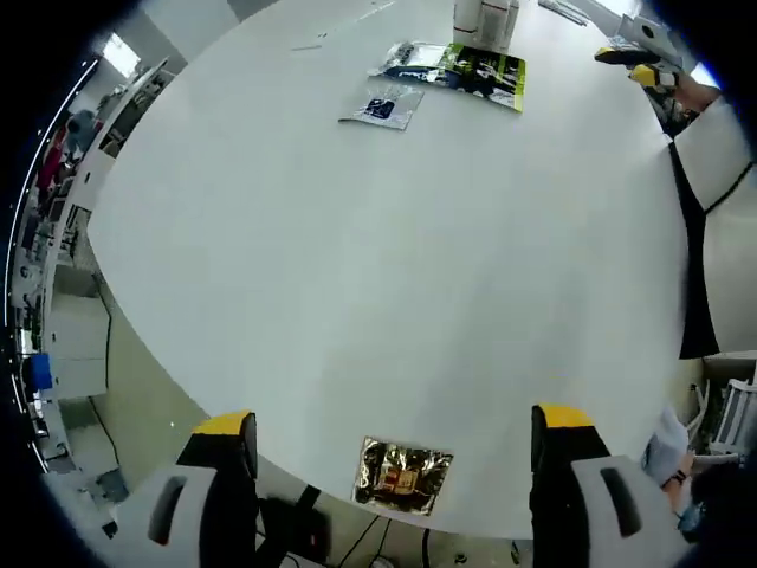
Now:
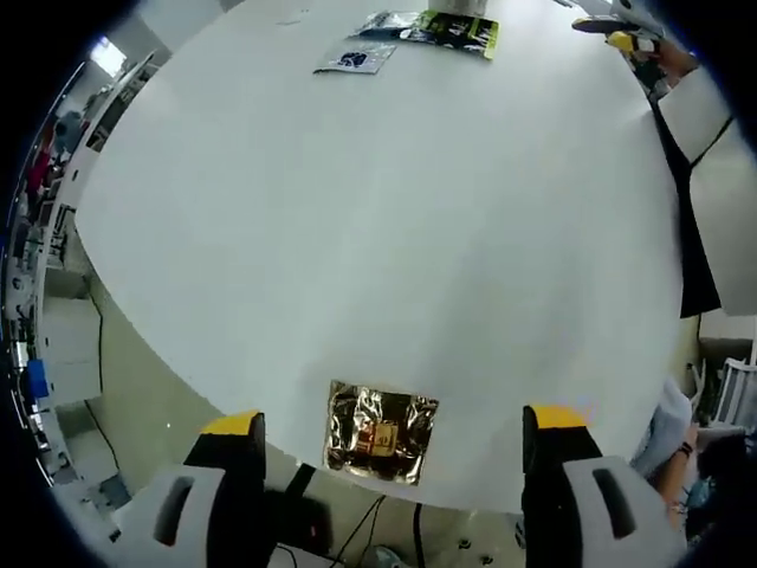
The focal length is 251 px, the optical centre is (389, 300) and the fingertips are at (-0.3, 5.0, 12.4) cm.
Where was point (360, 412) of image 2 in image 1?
[388, 462]
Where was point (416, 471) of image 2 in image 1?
[430, 505]
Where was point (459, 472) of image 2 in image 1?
[465, 505]
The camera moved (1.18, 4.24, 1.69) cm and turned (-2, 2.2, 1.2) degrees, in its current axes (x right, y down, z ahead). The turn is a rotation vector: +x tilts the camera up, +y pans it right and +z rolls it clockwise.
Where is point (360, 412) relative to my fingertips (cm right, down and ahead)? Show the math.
In image 1: (388, 462)
Lens distortion: too large to triangulate
Estimated depth ≈ 13.6 cm
Right of the camera ≈ -1.7 cm
Down from the camera ≈ 6.6 cm
Offset = (right, down, depth) − fingertips = (-1.7, 6.6, 13.6) − (-0.3, 5.0, 12.4) = (-1.4, 1.6, 1.2) cm
Would the fingertips close on that exact spot? maybe
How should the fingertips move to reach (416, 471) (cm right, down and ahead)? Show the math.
In image 1: (430, 505)
Lens distortion: too large to triangulate
Estimated depth ≈ 13.2 cm
Right of the camera ≈ 1.7 cm
Down from the camera ≈ 10.9 cm
Offset = (right, down, depth) − fingertips = (1.7, 10.9, 13.2) − (-0.3, 5.0, 12.4) = (2.0, 5.9, 0.8) cm
Would the fingertips close on that exact spot? no
